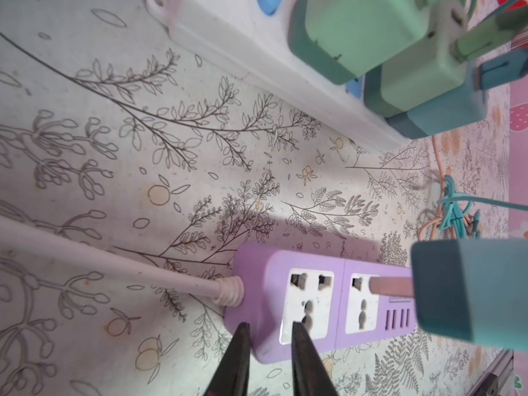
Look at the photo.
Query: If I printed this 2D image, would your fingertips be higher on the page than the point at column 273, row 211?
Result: no
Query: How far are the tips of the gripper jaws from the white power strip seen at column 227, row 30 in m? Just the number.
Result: 0.120
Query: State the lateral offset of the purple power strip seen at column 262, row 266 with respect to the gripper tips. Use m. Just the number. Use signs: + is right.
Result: -0.005
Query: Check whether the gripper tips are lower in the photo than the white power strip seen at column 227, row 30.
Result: yes
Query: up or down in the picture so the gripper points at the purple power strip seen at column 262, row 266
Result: up
